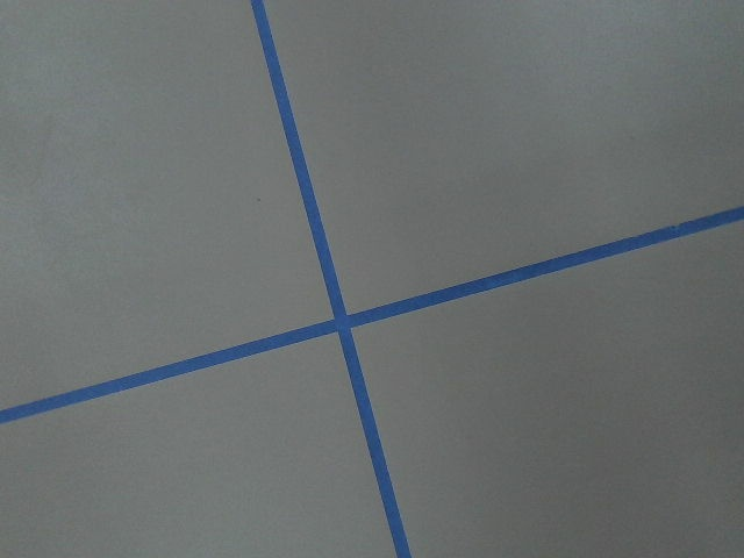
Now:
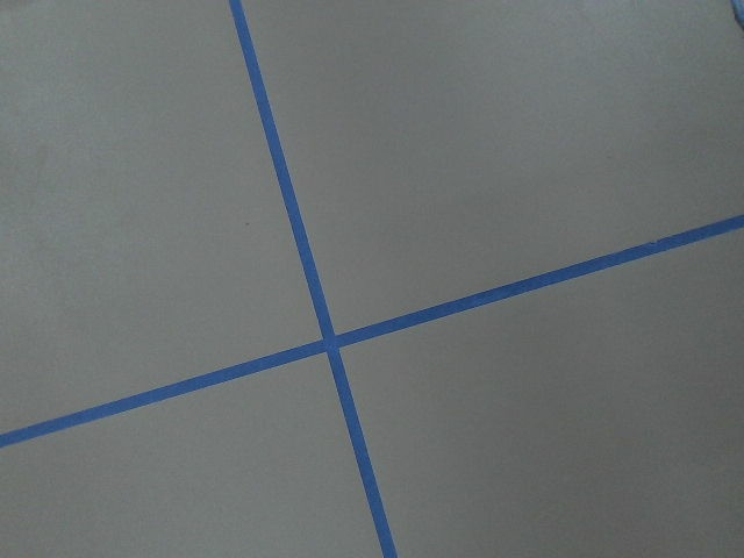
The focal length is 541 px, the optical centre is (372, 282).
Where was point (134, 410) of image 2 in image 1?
[140, 388]
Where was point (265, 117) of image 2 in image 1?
[278, 91]
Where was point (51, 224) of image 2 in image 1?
[57, 197]
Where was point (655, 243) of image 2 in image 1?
[677, 226]
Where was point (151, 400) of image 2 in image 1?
[158, 378]
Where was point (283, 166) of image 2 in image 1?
[295, 141]
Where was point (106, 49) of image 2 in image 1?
[115, 18]
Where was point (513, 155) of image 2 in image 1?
[533, 133]
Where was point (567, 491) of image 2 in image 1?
[582, 478]
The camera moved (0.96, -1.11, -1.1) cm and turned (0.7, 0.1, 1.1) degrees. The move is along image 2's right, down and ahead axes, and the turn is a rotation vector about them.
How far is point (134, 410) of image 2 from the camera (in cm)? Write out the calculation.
In image 1: (140, 388)
Lens distortion: small
Without the rotation = (140, 388) rotated by (-0.7, -0.1, -1.1) degrees = (140, 399)
Parallax in y = 399 − 410 = -11 px
Pixels from centre = 399 − 282 = 117 px
Depth = (focal length × move down − pixels from centre × move ahead) ÷ parallax = (541 × (-1.11) − 117 × (-1.1)) ÷ (-11) = (-600.51 − (-128.7)) ÷ (-11) = -471.81 ÷ (-11) = 42.9 cm
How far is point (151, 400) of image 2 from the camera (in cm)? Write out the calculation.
In image 1: (158, 378)
Lens distortion: small
Without the rotation = (158, 378) rotated by (-0.7, -0.1, -1.1) degrees = (158, 389)
Parallax in y = 389 − 400 = -11 px
Pixels from centre = 389 − 282 = 107 px
Depth = (focal length × move down − pixels from centre × move ahead) ÷ parallax = (541 × (-1.11) − 107 × (-1.1)) ÷ (-11) = (-600.51 − (-117.7)) ÷ (-11) = -482.81 ÷ (-11) = 43.9 cm
